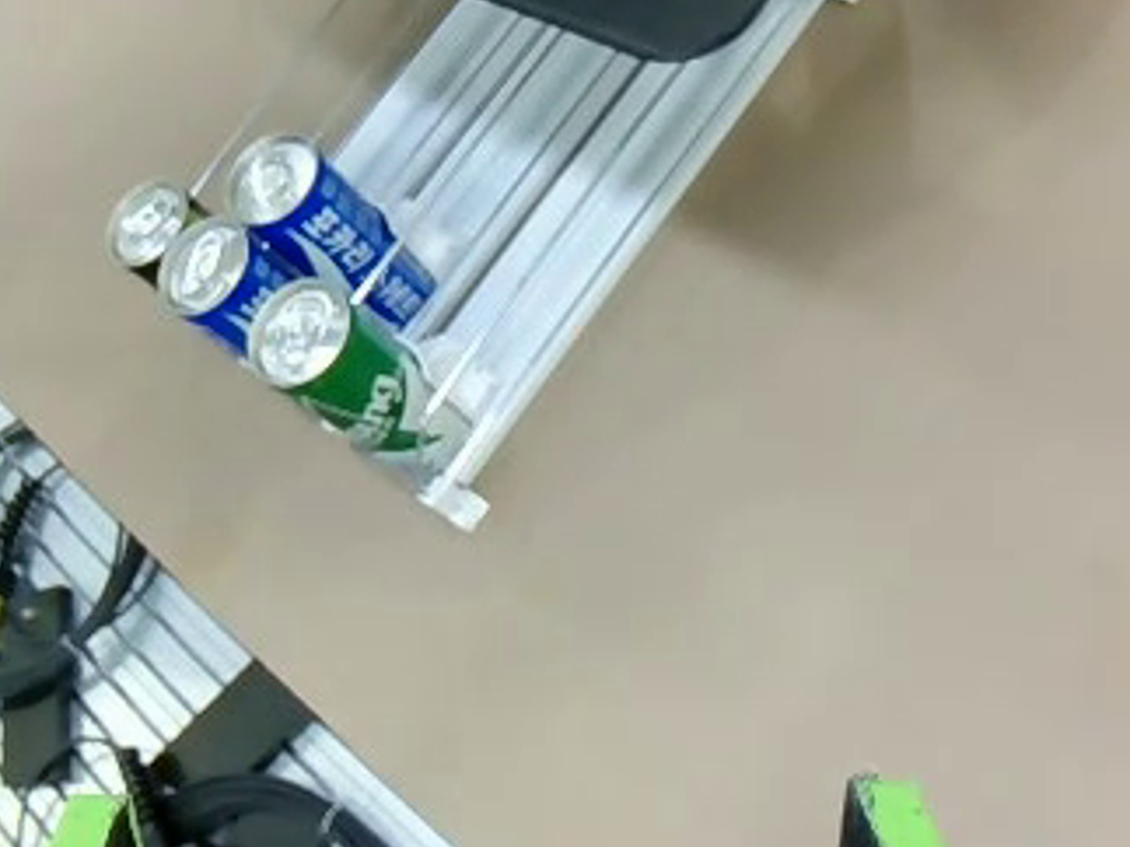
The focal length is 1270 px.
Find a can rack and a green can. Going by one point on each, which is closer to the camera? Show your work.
Can rack: pixel (523, 152), depth ≈ 71.6 cm
Green can: pixel (320, 348), depth ≈ 54.6 cm
Compare the depths: 54.6 < 71.6
Answer: green can
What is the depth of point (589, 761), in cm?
58.2
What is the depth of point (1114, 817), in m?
0.483
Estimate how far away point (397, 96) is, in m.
0.769
